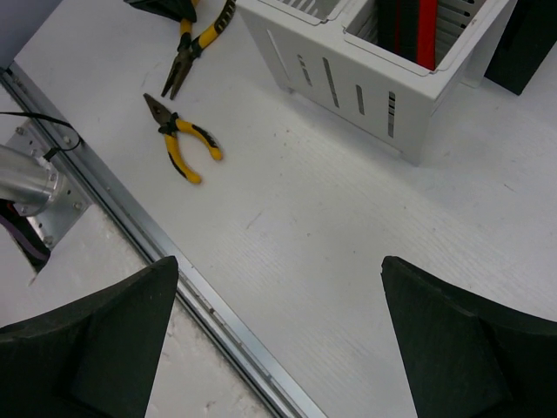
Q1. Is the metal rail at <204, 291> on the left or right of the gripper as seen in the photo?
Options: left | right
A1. left

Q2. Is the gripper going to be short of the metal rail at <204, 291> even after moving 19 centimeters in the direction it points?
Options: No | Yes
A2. No

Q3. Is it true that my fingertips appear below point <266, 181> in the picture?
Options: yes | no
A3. yes

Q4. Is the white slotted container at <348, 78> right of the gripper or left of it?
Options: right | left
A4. right

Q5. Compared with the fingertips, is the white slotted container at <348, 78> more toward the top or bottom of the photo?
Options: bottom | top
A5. top

